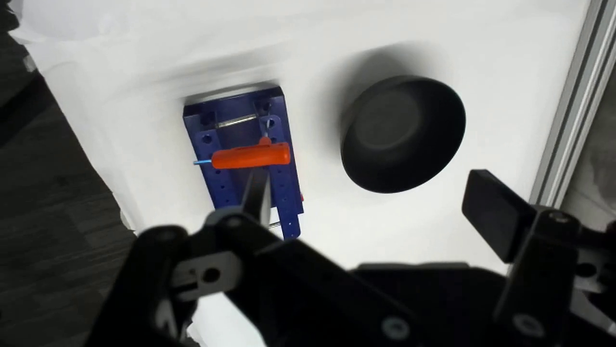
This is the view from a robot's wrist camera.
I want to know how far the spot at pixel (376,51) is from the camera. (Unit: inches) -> 19.4 in
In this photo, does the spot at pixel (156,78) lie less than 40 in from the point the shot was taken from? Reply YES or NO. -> YES
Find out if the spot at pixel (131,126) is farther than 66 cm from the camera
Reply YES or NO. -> NO
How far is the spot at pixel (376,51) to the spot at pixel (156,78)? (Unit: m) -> 0.294 m
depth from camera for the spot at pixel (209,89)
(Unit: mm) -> 462 mm
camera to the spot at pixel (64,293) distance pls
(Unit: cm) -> 159.4 cm
